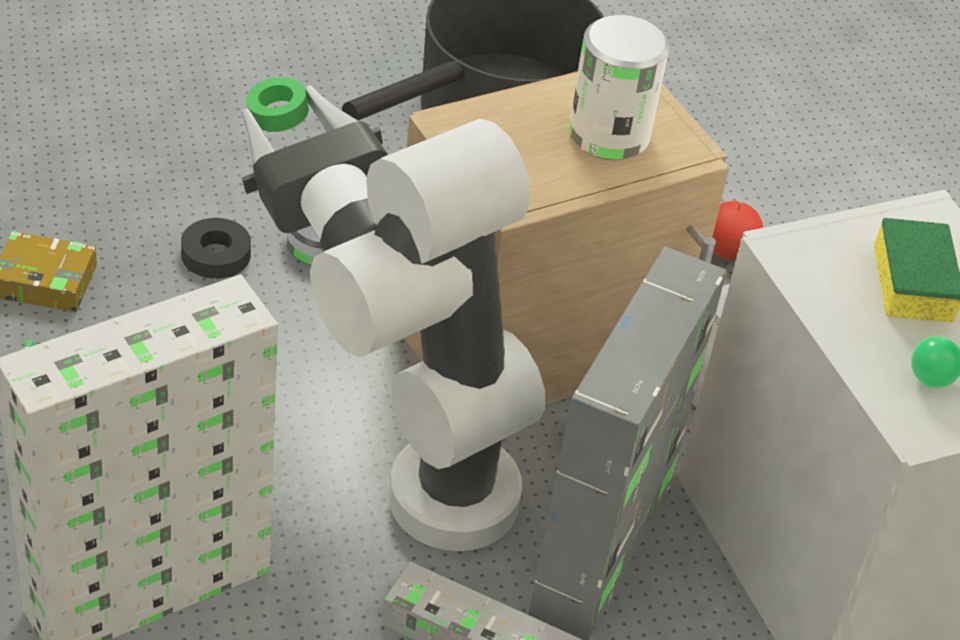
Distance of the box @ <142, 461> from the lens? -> 1.45 meters
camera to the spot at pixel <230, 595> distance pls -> 1.62 meters
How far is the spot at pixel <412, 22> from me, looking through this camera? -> 2.23 meters
